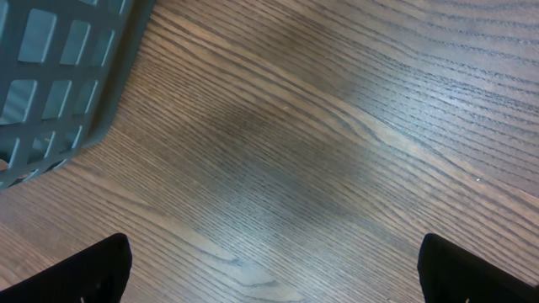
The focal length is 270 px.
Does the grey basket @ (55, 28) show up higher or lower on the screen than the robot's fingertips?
higher
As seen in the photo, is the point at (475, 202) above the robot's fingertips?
yes
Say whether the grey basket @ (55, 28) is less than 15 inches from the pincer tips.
yes
